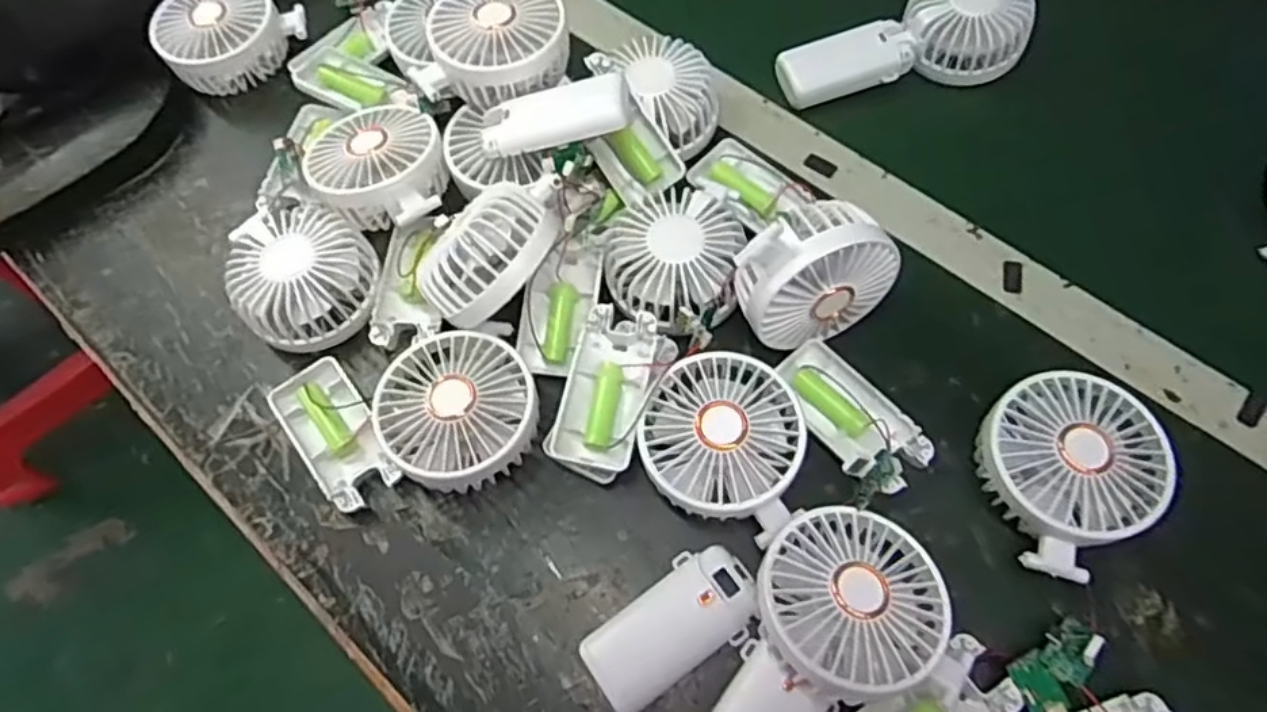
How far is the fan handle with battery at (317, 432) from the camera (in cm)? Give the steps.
Edge pixels: (287, 379), (366, 505)
True size ≈ 8.7 cm
Apparent size = √((366 - 287)² + (505 - 379)²) = 149 px
Focal length ≈ 760 px
Depth = focal length × true size / apparent size = 760 × 8.7 / 149 = 44.4 cm
